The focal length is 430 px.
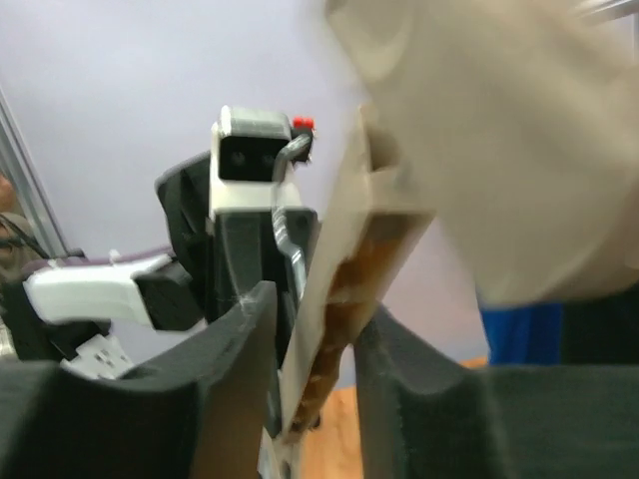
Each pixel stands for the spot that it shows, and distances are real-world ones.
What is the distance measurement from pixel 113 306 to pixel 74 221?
0.416m

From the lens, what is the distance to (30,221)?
2.417 ft

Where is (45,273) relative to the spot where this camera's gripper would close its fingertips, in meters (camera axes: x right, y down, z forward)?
(-0.286, 0.017, 0.307)

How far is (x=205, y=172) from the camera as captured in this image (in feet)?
1.030

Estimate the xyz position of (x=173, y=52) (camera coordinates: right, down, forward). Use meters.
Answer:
(-0.224, -0.288, 0.662)

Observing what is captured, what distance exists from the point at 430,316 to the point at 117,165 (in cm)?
61.6

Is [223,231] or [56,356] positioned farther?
[56,356]

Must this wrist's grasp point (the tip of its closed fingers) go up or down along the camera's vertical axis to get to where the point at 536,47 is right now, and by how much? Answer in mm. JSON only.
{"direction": "up", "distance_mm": 41}

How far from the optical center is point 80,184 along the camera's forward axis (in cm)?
73.3

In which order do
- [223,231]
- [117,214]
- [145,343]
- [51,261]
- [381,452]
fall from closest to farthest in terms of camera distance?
[381,452] → [223,231] → [51,261] → [117,214] → [145,343]

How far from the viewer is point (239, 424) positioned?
0.283ft

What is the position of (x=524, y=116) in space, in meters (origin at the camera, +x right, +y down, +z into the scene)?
(0.024, -0.015, 0.050)

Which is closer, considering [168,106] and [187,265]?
[187,265]

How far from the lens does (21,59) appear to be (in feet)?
2.206

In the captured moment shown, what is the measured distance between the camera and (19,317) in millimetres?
485

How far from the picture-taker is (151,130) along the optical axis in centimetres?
70.0

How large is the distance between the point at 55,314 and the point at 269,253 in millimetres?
356

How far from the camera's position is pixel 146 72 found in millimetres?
672

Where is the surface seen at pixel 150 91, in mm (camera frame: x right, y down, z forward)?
(-266, -234, 681)

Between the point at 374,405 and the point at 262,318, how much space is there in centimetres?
4.9

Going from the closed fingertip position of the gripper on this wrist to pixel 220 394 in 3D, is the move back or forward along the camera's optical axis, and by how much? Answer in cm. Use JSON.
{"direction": "back", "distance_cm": 7.7}

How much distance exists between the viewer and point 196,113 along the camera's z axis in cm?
69.0

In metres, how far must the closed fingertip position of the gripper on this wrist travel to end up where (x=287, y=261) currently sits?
0.096

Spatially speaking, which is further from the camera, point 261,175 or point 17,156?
point 17,156

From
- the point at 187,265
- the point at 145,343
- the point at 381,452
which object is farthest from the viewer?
the point at 145,343

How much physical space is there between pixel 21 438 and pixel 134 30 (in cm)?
75.0

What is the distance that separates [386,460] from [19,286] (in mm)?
526
